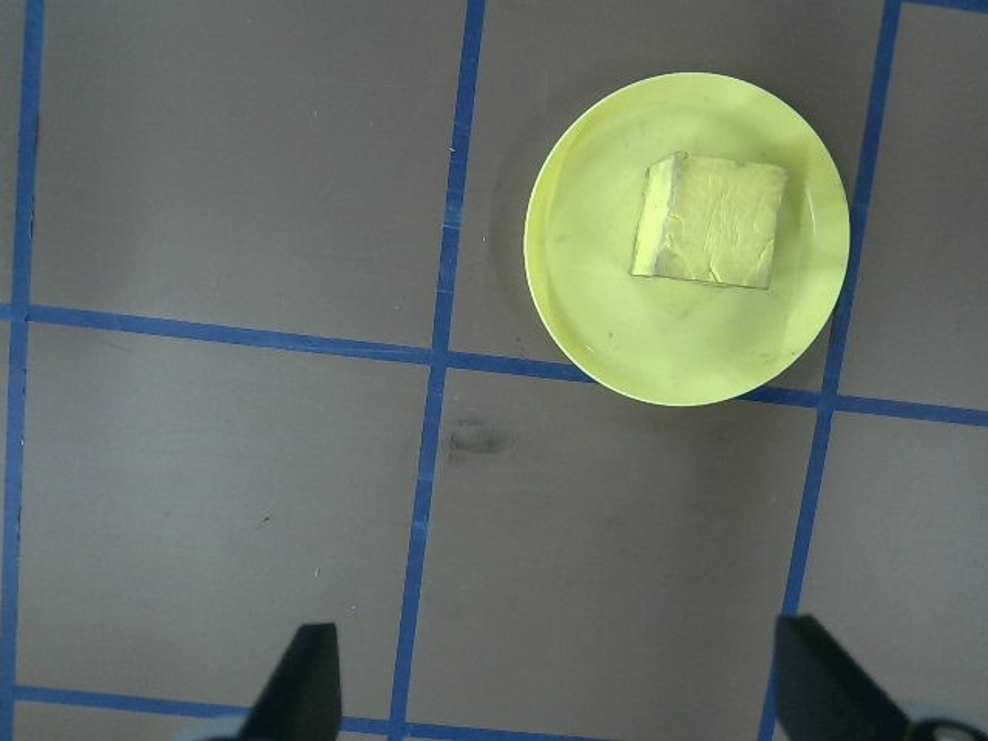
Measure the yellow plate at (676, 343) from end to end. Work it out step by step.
True span ≈ 18.5 cm
Opposite edges: (686, 73), (686, 405)
Span in the image = 405 − 73 = 332 px
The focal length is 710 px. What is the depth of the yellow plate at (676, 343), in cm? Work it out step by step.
Distance = focal length × true span / span in the image = 710 × 18.5 / 332 = 39.6 cm
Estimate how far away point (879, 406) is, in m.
0.435
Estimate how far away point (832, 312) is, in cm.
42.7
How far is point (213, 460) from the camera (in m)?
0.425
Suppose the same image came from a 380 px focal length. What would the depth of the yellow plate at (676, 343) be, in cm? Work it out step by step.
Distance = focal length × true span / span in the image = 380 × 18.5 / 332 = 21.2 cm
